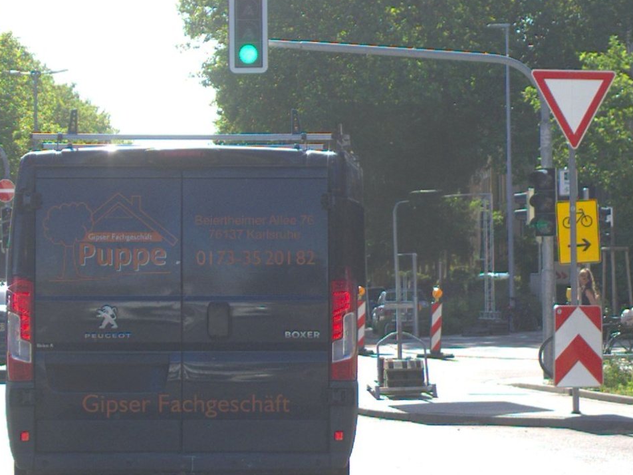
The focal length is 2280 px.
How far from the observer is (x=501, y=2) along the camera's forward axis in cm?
7795

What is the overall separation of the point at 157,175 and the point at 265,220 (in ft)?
2.12

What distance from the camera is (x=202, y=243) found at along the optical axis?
12662 millimetres

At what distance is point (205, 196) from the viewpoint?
12.6 metres

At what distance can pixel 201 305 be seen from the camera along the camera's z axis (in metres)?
12.6

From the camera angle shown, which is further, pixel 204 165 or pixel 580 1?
pixel 580 1

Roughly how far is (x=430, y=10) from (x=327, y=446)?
6473 cm

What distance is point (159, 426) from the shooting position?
12.6m

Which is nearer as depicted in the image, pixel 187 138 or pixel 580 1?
pixel 187 138

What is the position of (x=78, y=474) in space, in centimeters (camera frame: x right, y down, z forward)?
(-131, 130, 1254)

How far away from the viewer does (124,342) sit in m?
12.6

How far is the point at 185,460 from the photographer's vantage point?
12648mm

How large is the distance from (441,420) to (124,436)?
1024cm

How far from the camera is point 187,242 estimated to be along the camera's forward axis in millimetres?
12676

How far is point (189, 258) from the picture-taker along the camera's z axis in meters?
12.6

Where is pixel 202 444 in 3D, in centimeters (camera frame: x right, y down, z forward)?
(-63, 114, 1260)

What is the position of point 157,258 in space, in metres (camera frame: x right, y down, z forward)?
(-0.88, 0.12, 12.64)

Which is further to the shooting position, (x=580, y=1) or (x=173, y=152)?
(x=580, y=1)

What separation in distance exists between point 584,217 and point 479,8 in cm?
4424

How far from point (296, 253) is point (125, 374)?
1.17 m

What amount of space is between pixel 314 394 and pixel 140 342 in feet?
3.30
